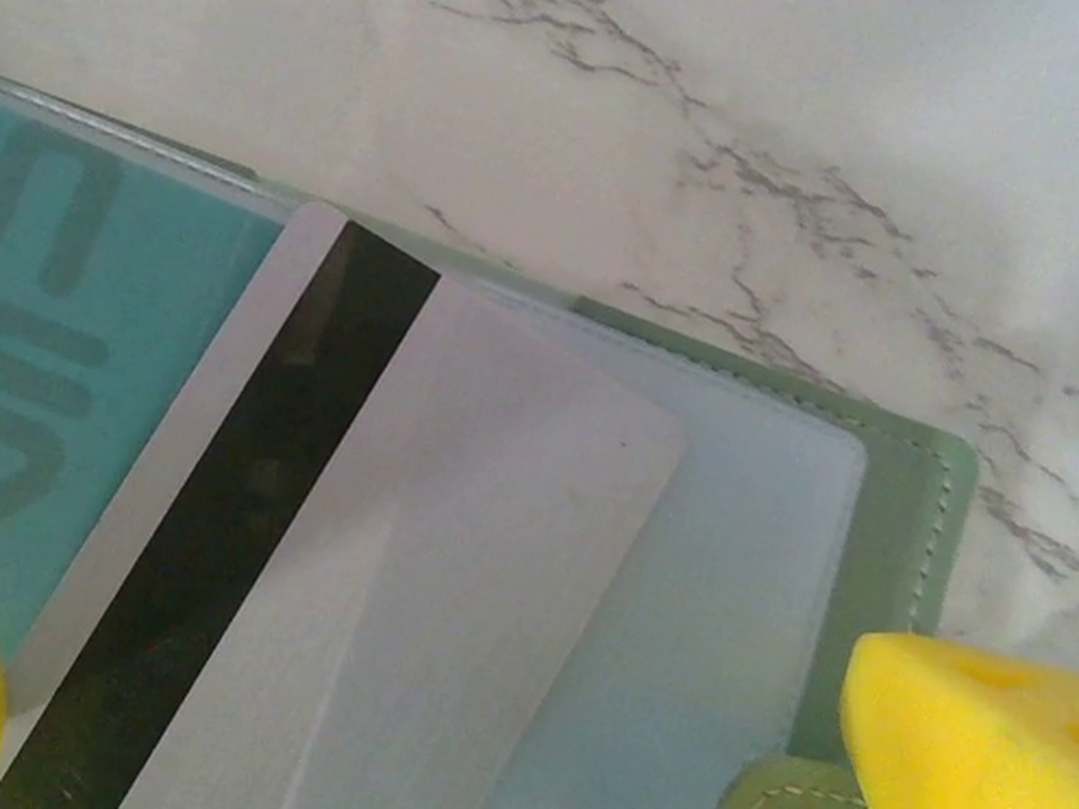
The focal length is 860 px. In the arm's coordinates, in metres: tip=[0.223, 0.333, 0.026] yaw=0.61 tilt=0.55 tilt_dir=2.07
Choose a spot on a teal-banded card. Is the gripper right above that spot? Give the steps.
Teal-banded card: pixel (1, 285)
Spot straight below the gripper: (423, 668)
Gap right in the picture ≈ -0.049 m
Gap up in the picture ≈ 0.043 m
Picture right, in the arm's axes = (cos(yaw), sin(yaw)) = (cos(0.61), sin(0.61)) = (0.820, 0.573)
Picture up, in the arm's axes = (-sin(yaw), cos(yaw)) = (-0.573, 0.820)
Move = gap right · picture right + gap up · picture up = -0.049 · (0.820, 0.573) + 0.043 · (-0.573, 0.820) = (-0.065, 0.007) m
Goal = tip + move = (0.223, 0.333) + (-0.065, 0.007) = (0.158, 0.340) m
Distance to move = √((-0.065)² + 0.007²) = 0.065 m
Lined up (within 0.02 m)? 0.065 ≥ 0.02, so no
